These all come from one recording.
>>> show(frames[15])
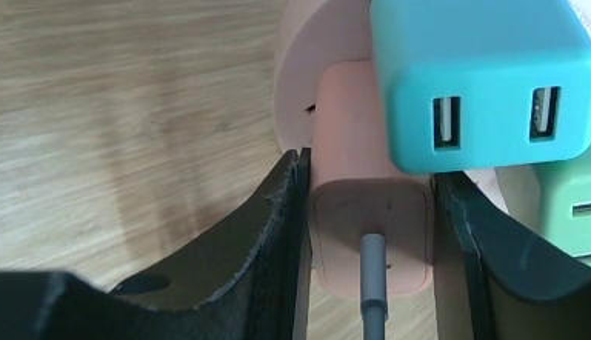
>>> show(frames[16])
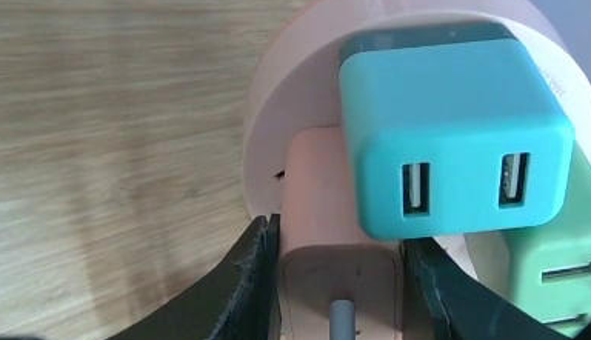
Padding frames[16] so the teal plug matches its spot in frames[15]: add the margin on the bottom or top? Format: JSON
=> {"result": "bottom"}
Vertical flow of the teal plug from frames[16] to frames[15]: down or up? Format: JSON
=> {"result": "up"}
